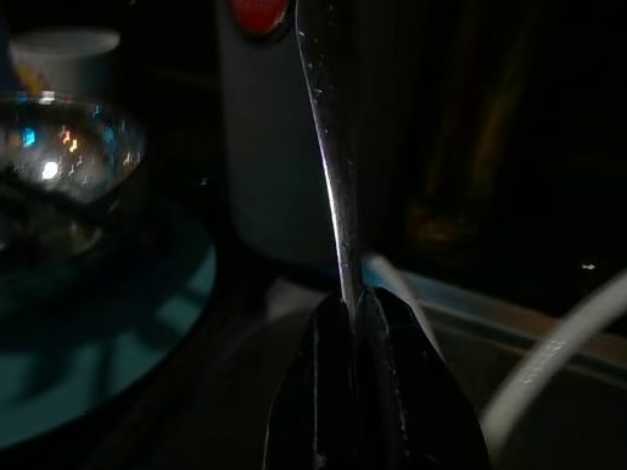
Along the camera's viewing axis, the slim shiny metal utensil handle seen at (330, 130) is 4.5 inches out.
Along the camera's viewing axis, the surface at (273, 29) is 9.7 inches out.
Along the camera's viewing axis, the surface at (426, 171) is 12.8 inches out.
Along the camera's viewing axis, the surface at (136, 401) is 9.5 inches out.
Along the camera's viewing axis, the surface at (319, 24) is 4.7 inches out.
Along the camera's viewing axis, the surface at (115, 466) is 8.8 inches out.
